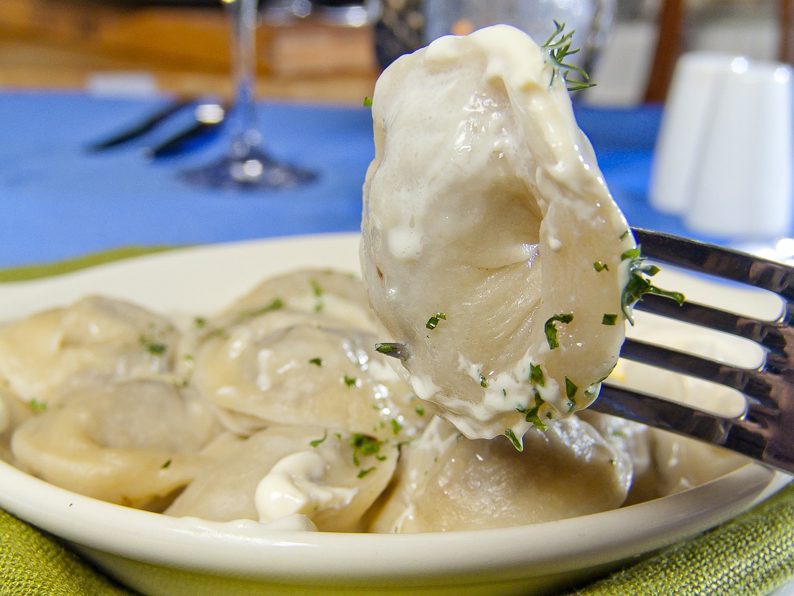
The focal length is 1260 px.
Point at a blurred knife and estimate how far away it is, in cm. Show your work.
Pixel: (141, 126)
Endpoints: (91, 152), (193, 99)
Apparent size = sqrt((193 - 91)^2 + (152 - 99)^2) = 115 px
True size: about 5.1 cm
Depth = focal length * true size / apparent size = 1260 * 5.1 / 115 = 55.9 cm
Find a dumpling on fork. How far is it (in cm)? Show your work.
Pixel: (492, 235)
Endpoints: (457, 38), (521, 436)
Apparent size = sqrt((521 - 457)^2 + (436 - 38)^2) = 403 px
True size: about 5.3 cm
Depth = focal length * true size / apparent size = 1260 * 5.3 / 403 = 16.6 cm
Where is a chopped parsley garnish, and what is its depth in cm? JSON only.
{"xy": [641, 282], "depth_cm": 15.6}
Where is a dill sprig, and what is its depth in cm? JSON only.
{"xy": [560, 56], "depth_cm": 15.5}
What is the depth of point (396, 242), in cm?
17.2
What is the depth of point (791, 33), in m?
0.66
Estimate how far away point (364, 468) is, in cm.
20.5
